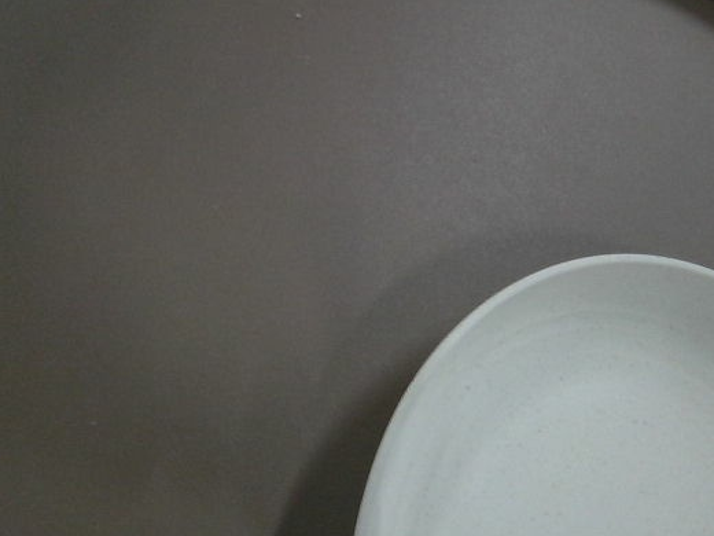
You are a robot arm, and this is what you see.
What is the depth value of the surface at (647, 506) in m? Leave out the unit. -> 0.207
Give the depth of the surface at (0, 180) relative to the camera. (Unit: m) Leave out the unit. -> 0.178
I'd like to know the distance between the surface at (0, 180) and the surface at (475, 257). (Unit: m) Leave out the unit. -> 0.148
